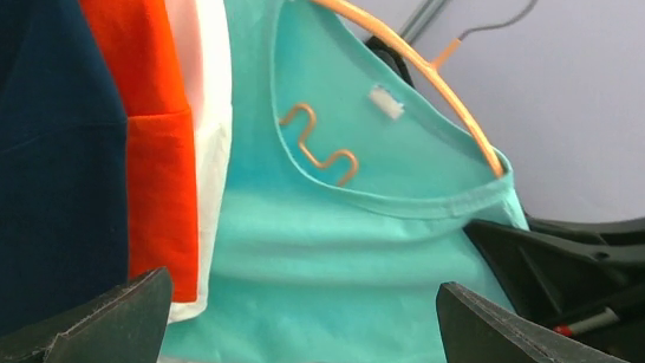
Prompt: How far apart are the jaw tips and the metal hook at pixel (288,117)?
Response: From the fingertips, the distance to the metal hook at pixel (288,117) comes to 22.4 cm.

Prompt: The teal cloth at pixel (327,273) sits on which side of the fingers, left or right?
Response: From the hand's current position, the teal cloth is to the right.

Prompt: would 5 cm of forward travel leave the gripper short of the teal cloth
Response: yes

